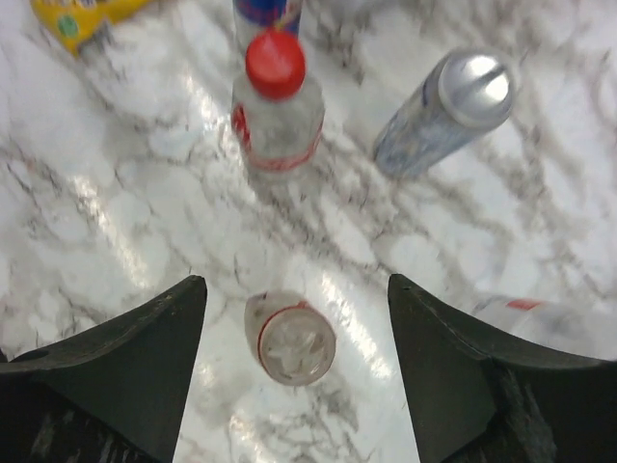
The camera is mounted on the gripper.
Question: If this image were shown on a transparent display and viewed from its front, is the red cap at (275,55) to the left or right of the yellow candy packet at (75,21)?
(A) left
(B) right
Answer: B

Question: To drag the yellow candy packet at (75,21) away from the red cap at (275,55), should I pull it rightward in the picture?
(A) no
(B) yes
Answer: A

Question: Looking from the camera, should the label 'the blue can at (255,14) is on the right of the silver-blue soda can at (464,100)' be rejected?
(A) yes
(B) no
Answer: A

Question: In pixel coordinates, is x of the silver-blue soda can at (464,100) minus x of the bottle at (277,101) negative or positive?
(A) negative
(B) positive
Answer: B

